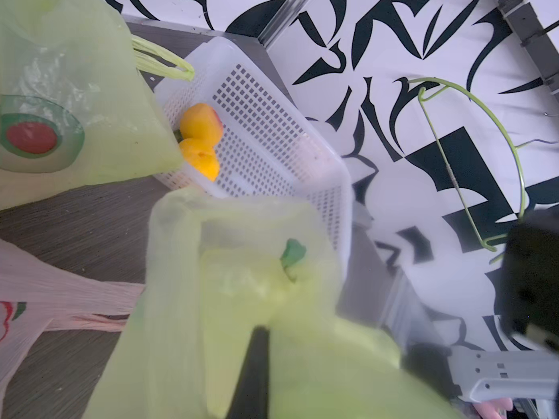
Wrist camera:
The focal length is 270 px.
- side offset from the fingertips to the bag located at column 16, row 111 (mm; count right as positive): -138
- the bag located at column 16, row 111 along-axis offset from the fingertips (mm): 89
